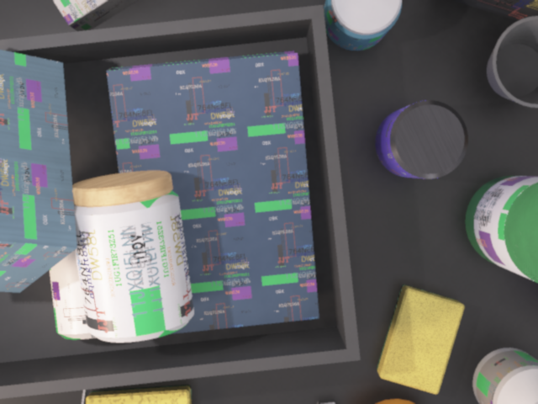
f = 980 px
The range from the camera to the sponge at [419, 339] is 35.9 inches.
The distance between the lens and the jar at [131, 256] is 30.0 inches.
The range from the camera to pixel [14, 34] is 36.8 inches.
The image puts the book at [228, 178] at a depth of 33.3 inches.
The distance separating the jar at [131, 256] and the can at [422, 140] is roughly 10.2 inches.
